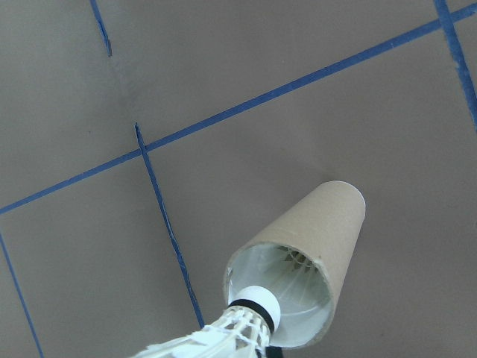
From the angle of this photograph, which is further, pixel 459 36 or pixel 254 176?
pixel 254 176

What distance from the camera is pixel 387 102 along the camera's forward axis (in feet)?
1.19

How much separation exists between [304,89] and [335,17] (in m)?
0.08

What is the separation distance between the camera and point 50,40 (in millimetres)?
537

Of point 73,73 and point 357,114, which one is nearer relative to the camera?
point 357,114

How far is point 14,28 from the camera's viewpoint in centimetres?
56.6

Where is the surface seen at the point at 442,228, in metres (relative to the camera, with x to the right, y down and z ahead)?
(0.210, 0.044, 0.360)

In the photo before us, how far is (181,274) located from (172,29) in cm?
33.2

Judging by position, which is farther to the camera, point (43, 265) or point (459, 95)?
point (43, 265)

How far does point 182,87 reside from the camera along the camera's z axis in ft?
1.50

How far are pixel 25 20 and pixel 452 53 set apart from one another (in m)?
0.60

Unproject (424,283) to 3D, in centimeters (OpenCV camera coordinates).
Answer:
(19.9, 10.5, 37.5)

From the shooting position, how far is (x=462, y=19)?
1.066 ft

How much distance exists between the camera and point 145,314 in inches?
21.54

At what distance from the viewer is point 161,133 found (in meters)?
0.48

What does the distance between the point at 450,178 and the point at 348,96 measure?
0.13 m

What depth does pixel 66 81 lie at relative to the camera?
0.54 m
